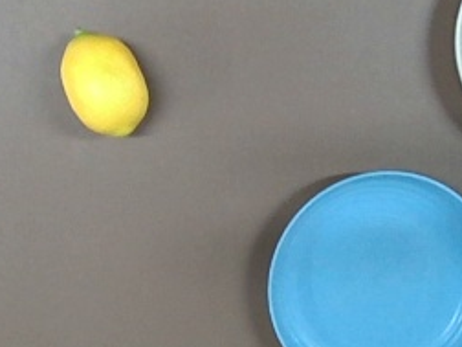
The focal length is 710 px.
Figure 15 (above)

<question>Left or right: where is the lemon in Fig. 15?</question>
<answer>left</answer>
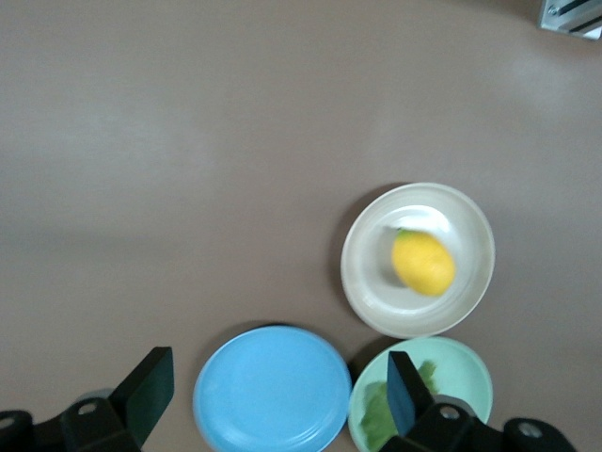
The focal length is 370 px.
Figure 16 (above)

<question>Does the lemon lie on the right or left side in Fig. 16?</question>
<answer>right</answer>
